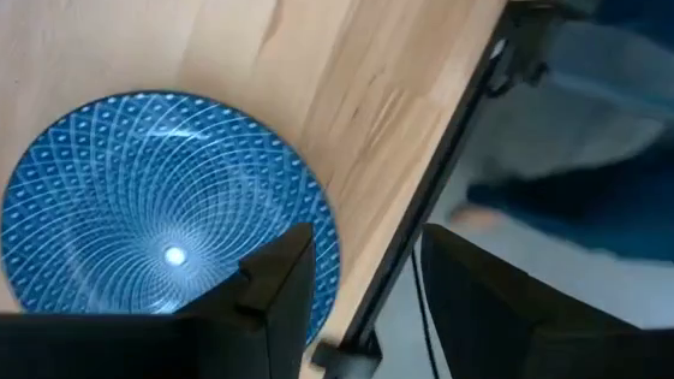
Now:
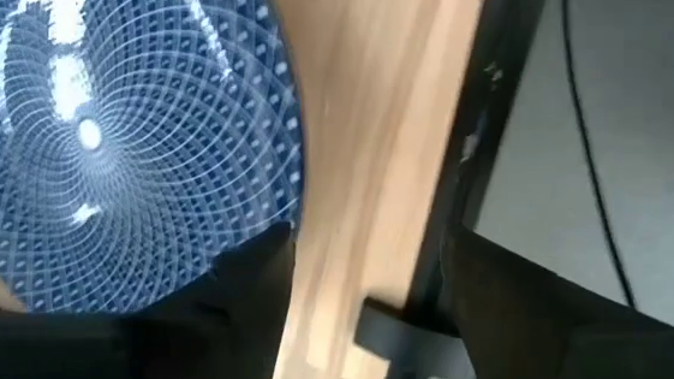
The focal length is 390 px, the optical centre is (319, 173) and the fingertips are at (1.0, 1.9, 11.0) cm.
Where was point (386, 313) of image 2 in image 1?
[329, 347]
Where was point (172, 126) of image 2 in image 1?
[243, 241]
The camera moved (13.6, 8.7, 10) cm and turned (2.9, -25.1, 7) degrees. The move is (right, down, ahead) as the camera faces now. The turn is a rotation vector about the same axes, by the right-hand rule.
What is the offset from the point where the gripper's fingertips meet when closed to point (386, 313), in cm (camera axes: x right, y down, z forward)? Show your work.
Match in image 1: (329, 347)
Lens distortion: small
With the camera's turn undone = (329, 347) rotated by (-2.9, 25.1, -7) degrees = (544, 382)
Disparity in x = 544 - 386 = 158 px
Pixels from centre = 544 - 319 = 225 px
Depth = (focal length * move right - pixels from centre * move ahead) / disparity = (390 * 13.6 - 225 * 10) / 158 = (5304 - 2250) / 158 = 3054 / 158 = 19.3 cm
Right of the camera = (x - centre x) * depth / focal length = (386 - 319) * 19.3 / 390 = 3.3 cm
Down from the camera = (y - centre y) * depth / focal length = (313 - 173) * 19.3 / 390 = 6.9 cm
From the fingertips = (right, down, depth) - fingertips = (3.3, 6.9, 19.3) - (1.0, 1.9, 11.0) = (2.3, 5.0, 8.3) cm
If I closed now, would that point be between the fingertips? no
